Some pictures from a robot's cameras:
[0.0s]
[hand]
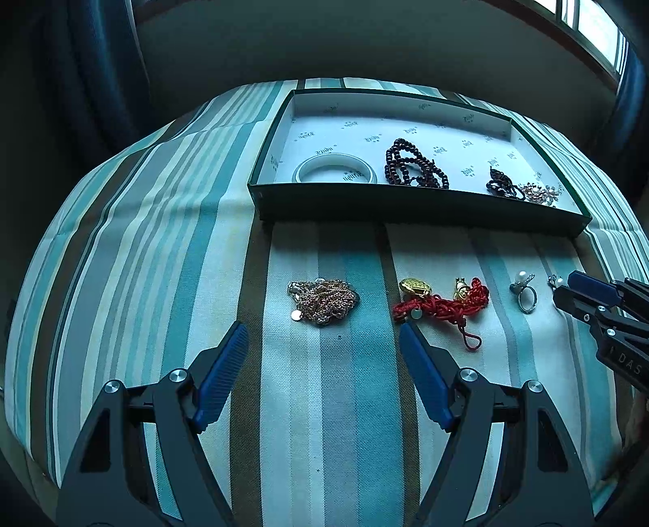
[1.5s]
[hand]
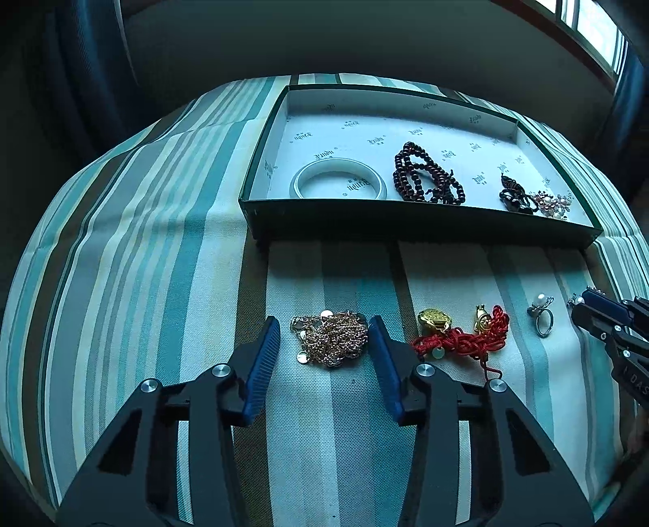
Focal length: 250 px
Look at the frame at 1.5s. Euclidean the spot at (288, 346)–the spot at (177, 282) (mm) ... 84
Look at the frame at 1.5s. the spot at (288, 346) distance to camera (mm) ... 121
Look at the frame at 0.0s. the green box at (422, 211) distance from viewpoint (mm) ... 164
